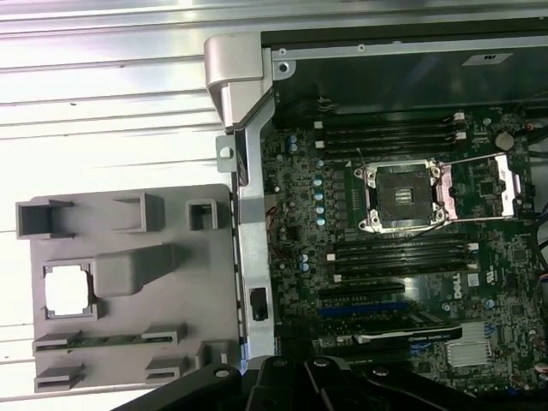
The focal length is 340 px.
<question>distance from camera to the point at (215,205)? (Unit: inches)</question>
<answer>13.1 inches.</answer>
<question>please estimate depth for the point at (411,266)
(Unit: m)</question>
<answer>0.357 metres.</answer>
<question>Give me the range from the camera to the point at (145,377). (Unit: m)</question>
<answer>0.341 metres.</answer>
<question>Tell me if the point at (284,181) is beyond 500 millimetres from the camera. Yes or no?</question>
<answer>No.</answer>
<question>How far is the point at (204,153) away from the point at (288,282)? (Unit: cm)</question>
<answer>16.8 centimetres.</answer>
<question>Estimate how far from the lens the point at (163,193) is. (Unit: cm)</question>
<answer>37.0 centimetres.</answer>
